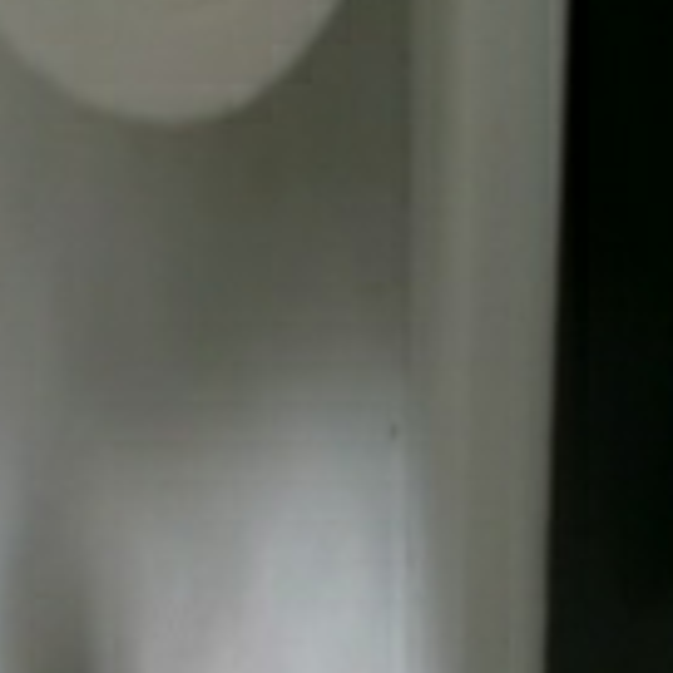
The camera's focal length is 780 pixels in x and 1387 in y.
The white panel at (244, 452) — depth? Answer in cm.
8.6

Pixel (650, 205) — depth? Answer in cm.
8.5

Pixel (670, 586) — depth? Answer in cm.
9.4

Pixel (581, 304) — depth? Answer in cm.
8.7

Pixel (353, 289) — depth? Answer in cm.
8.4

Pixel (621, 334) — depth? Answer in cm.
8.8

